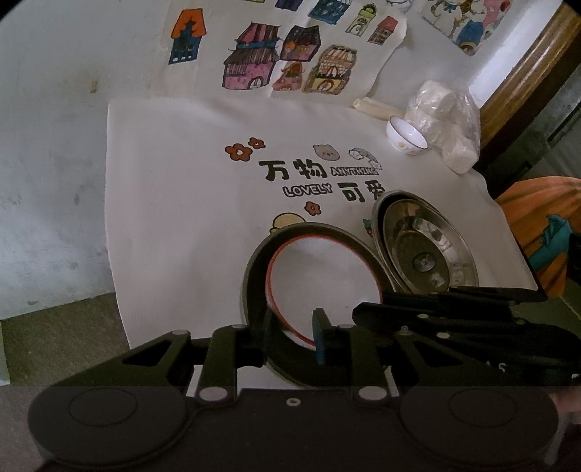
Between the point at <399, 80> and the point at <170, 135>, the greater distance from the camera belongs to the point at <399, 80>.
Of the point at <445, 154> and the point at <305, 316>, the lower depth value goes to the point at <305, 316>.
Along the camera's viewing axis, the point at <418, 338> is 9 cm out.
The point at <311, 252> has a depth from the camera of 19 cm.
